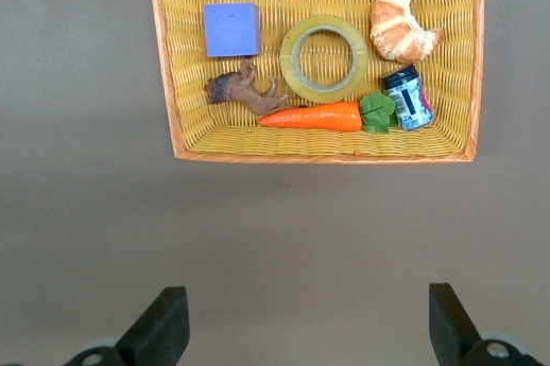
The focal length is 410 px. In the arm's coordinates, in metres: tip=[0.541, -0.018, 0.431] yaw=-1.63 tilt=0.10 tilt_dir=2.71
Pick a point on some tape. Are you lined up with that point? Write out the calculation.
Tape: at (316, 92)
Going straight down, the gripper lands at: (336, 123)
Gap right in the picture ~ -0.025 m
Gap up in the picture ~ 0.043 m
Picture right, in the arm's axes = (cos(yaw), sin(yaw)) = (cos(-1.63), sin(-1.63)) = (-0.059, -0.998)
Picture up, in the arm's axes = (-sin(yaw), cos(yaw)) = (0.998, -0.059)
Move = gap right * picture right + gap up * picture up = -0.025 * (-0.059, -0.998) + 0.043 * (0.998, -0.059) = (0.044, 0.022) m
Target = tip + move = (0.541, -0.018) + (0.044, 0.022) = (0.585, 0.004) m
Distance to move = sqrt(0.044**2 + 0.022**2) = 0.049 m
Lined up (within 0.02 m)? 0.049 >= 0.02, so no
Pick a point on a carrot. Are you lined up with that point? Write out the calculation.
Carrot: at (340, 116)
Going straight down, the gripper lands at: (336, 123)
Gap right in the picture ~ 0.005 m
Gap up in the picture ~ 0.010 m
Picture right, in the arm's axes = (cos(yaw), sin(yaw)) = (cos(-1.63), sin(-1.63)) = (-0.059, -0.998)
Picture up, in the arm's axes = (-sin(yaw), cos(yaw)) = (0.998, -0.059)
Move = gap right * picture right + gap up * picture up = 0.005 * (-0.059, -0.998) + 0.010 * (0.998, -0.059) = (0.010, -0.006) m
Target = tip + move = (0.541, -0.018) + (0.010, -0.006) = (0.551, -0.024) m
Distance to move = sqrt(0.010**2 + (-0.006)**2) = 0.012 m
Lined up (within 0.02 m)? 0.012 < 0.02, so yes
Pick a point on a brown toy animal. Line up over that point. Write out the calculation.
Brown toy animal: at (234, 86)
Going straight down, the gripper lands at: (336, 123)
Gap right in the picture ~ -0.135 m
Gap up in the picture ~ 0.051 m
Picture right, in the arm's axes = (cos(yaw), sin(yaw)) = (cos(-1.63), sin(-1.63)) = (-0.059, -0.998)
Picture up, in the arm's axes = (-sin(yaw), cos(yaw)) = (0.998, -0.059)
Move = gap right * picture right + gap up * picture up = -0.135 * (-0.059, -0.998) + 0.051 * (0.998, -0.059) = (0.059, 0.132) m
Target = tip + move = (0.541, -0.018) + (0.059, 0.132) = (0.600, 0.114) m
Distance to move = sqrt(0.059**2 + 0.132**2) = 0.145 m
Lined up before the move (within 0.02 m)? 0.145 >= 0.02, so no
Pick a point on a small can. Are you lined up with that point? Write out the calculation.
Small can: at (404, 87)
Going straight down, the gripper lands at: (336, 123)
Gap right in the picture ~ 0.087 m
Gap up in the picture ~ 0.048 m
Picture right, in the arm's axes = (cos(yaw), sin(yaw)) = (cos(-1.63), sin(-1.63)) = (-0.059, -0.998)
Picture up, in the arm's axes = (-sin(yaw), cos(yaw)) = (0.998, -0.059)
Move = gap right * picture right + gap up * picture up = 0.087 * (-0.059, -0.998) + 0.048 * (0.998, -0.059) = (0.043, -0.090) m
Target = tip + move = (0.541, -0.018) + (0.043, -0.090) = (0.584, -0.108) m
Distance to move = sqrt(0.043**2 + (-0.090)**2) = 0.100 m
Lined up (within 0.02 m)? 0.100 >= 0.02, so no
